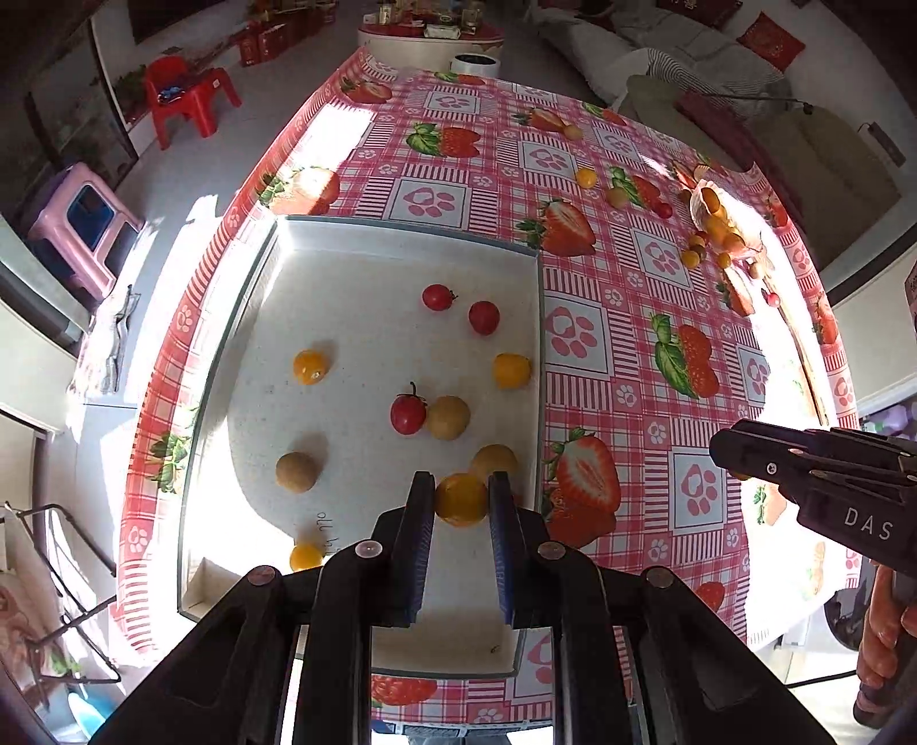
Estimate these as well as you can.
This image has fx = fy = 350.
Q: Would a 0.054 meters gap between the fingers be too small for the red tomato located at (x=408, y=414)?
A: no
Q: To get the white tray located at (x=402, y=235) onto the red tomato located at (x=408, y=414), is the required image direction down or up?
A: down
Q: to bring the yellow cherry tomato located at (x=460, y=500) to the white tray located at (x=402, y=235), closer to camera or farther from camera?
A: farther
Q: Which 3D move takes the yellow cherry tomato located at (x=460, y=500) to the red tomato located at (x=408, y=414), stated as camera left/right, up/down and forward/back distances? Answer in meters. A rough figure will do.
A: left by 0.03 meters, up by 0.02 meters, forward by 0.09 meters
